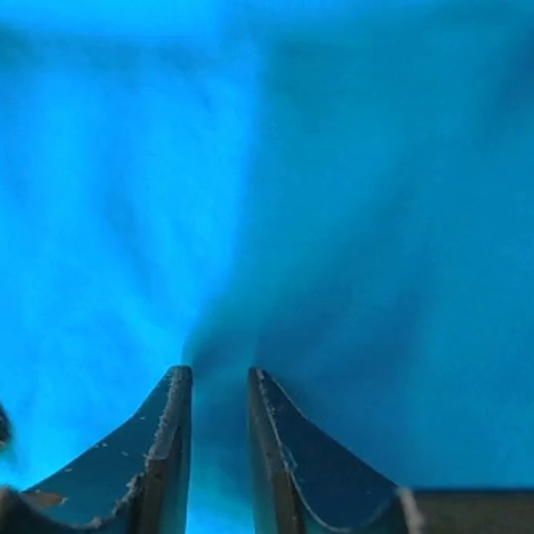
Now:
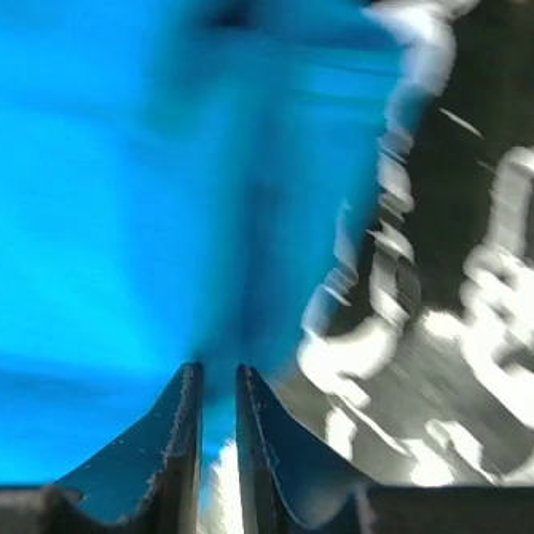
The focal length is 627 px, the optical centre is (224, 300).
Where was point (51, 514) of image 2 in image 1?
on the gripper
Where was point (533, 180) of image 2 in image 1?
out of view
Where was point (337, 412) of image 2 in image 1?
out of view
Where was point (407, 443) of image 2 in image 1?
out of view
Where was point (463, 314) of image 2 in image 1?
out of view
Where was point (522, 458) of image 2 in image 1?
out of view
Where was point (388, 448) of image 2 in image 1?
out of view
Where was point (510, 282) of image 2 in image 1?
out of view
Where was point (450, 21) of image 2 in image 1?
out of view
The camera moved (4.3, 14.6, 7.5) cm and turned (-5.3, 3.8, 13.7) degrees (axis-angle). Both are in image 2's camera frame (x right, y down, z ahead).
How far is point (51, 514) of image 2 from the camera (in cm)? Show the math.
Match in image 1: it moves with the camera, so can't triangulate
Estimated depth ≈ 3.6 cm
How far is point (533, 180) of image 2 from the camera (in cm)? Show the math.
Match in image 1: out of view, so can't triangulate
Estimated depth ≈ 12.6 cm
